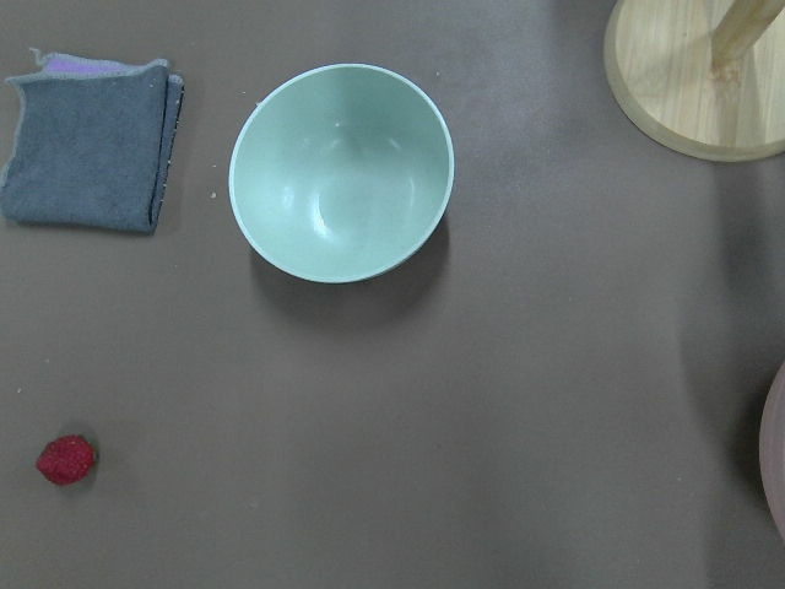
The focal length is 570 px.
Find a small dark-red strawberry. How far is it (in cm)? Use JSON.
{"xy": [65, 460], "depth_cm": 35.9}
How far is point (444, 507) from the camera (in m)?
0.346
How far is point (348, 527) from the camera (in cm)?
35.2
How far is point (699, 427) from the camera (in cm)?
33.2
